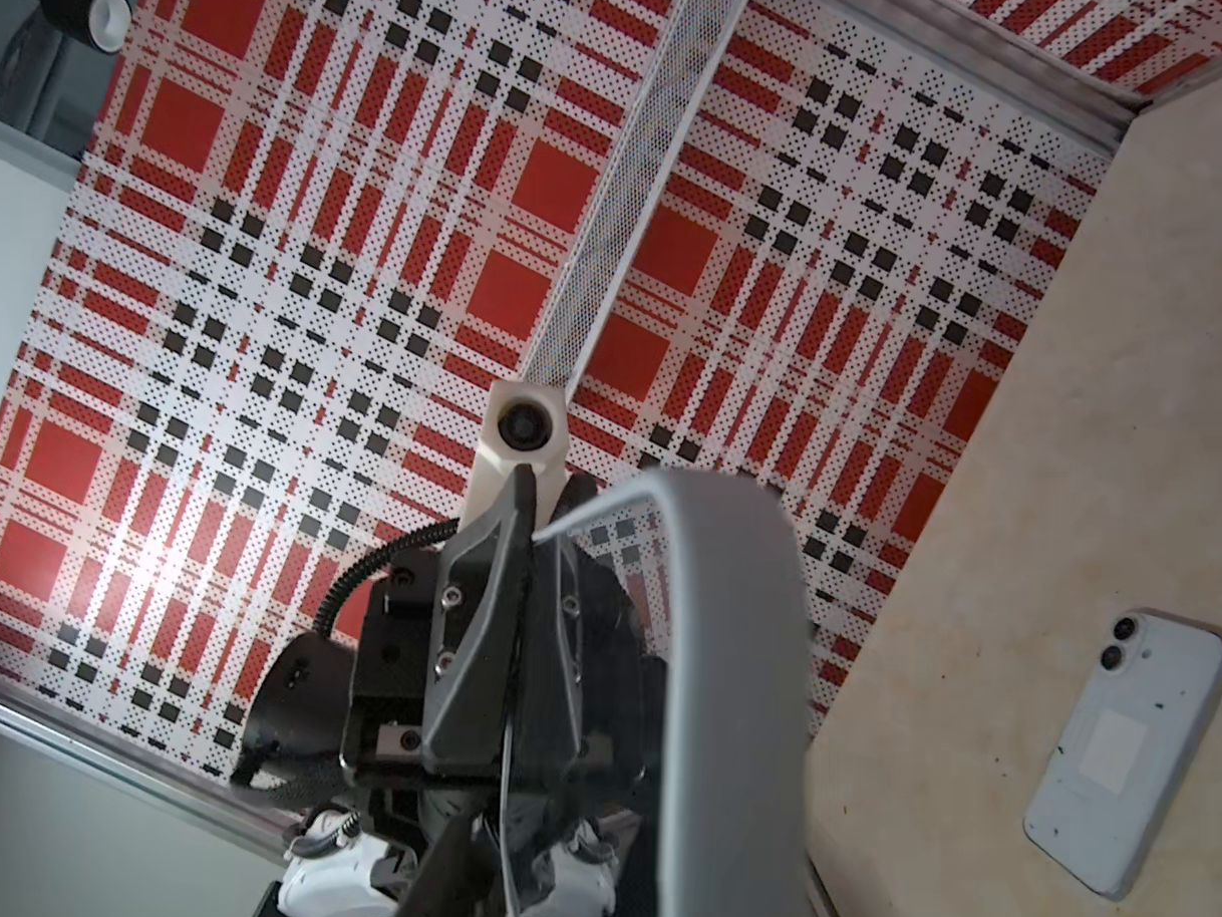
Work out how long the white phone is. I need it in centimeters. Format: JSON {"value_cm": 14.7}
